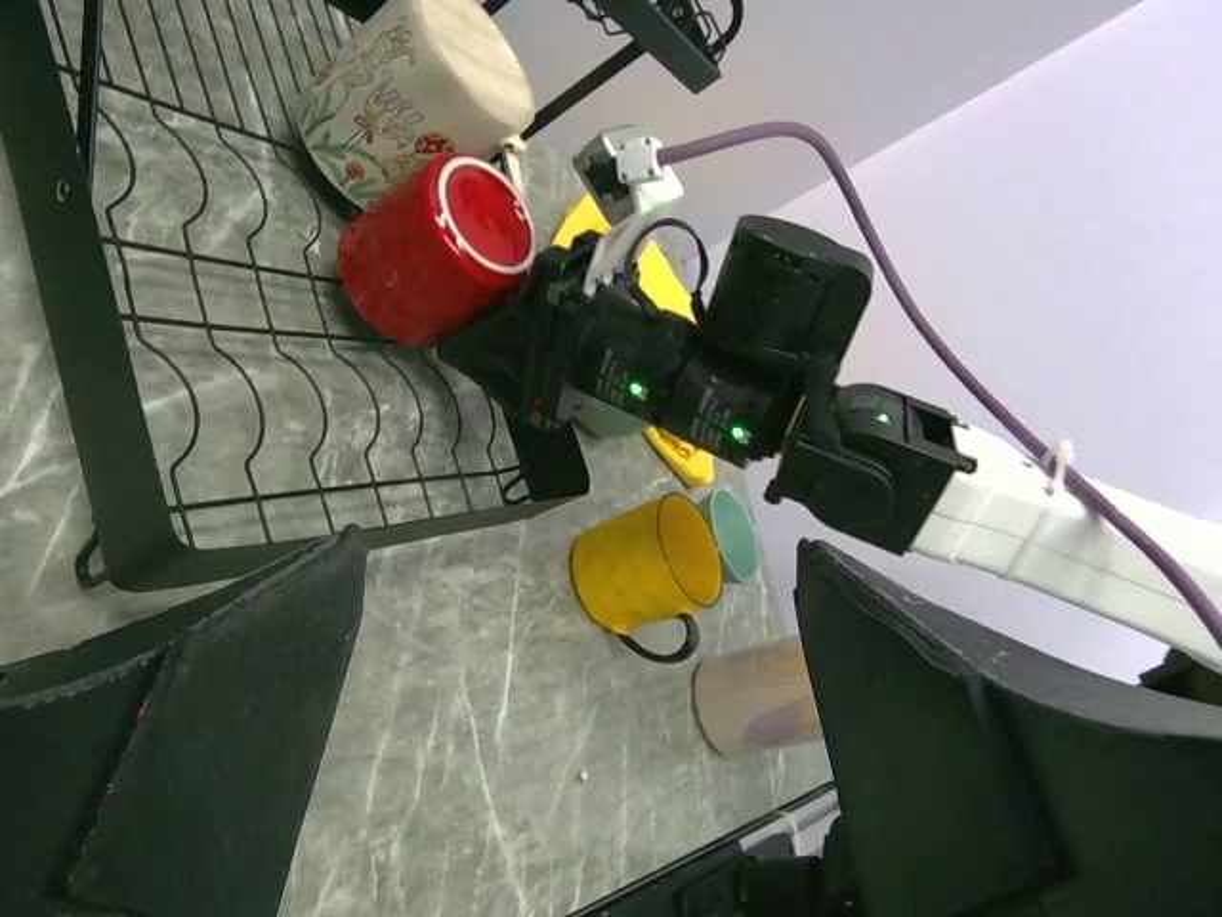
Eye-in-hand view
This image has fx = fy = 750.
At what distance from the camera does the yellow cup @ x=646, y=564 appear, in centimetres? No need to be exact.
52 cm
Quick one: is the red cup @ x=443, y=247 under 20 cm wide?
Yes
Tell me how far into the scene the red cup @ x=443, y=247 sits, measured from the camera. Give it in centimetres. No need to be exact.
39 cm
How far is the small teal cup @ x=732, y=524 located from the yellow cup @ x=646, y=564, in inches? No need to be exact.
9 in
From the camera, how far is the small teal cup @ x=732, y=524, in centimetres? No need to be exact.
72 cm
